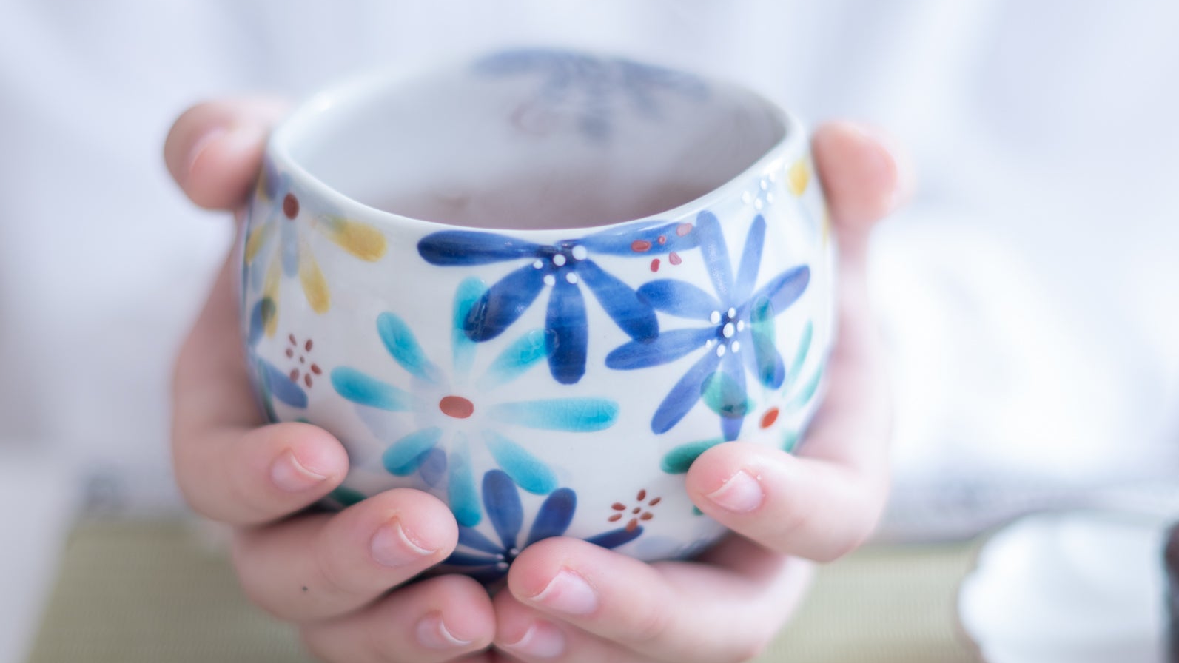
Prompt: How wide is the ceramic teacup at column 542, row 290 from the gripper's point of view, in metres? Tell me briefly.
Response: The ceramic teacup at column 542, row 290 is approximately 0.100 m in width.

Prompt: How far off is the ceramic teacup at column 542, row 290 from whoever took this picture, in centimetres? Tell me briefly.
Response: The ceramic teacup at column 542, row 290 appears at a camera distance of 33.0 cm.

